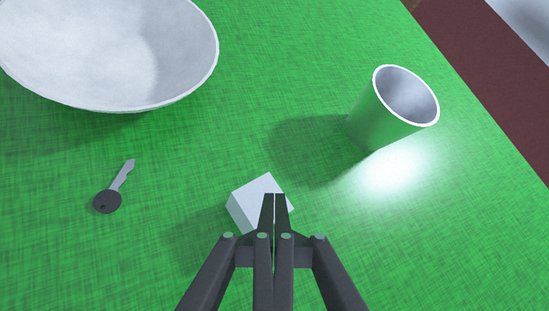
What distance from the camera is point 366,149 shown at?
0.317 metres

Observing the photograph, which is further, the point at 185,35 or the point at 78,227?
the point at 185,35

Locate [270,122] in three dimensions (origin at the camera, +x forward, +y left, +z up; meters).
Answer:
(0.296, 0.004, 0.038)

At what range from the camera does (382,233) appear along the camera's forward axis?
0.273 m

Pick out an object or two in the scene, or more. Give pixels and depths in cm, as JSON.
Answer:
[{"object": "cube", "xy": [251, 202], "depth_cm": 20.5}, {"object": "bowl", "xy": [107, 51], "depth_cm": 27.0}, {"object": "key", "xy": [112, 193], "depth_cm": 21.0}, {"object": "cup", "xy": [400, 96], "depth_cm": 31.2}]

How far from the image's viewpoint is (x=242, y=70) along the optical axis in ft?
1.054

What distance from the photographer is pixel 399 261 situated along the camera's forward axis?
0.264m

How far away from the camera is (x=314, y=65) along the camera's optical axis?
36.8cm

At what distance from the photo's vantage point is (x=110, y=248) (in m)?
0.195

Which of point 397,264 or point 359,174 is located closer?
point 397,264

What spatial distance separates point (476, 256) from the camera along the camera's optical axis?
296 millimetres

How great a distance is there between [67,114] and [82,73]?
0.153 ft

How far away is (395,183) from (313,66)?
19.4 cm

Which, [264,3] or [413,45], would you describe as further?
[413,45]

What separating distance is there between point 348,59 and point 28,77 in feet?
1.247

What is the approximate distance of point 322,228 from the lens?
0.836ft

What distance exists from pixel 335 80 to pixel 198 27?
194 millimetres

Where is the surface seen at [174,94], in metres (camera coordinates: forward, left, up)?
(0.258, 0.102, 0.062)
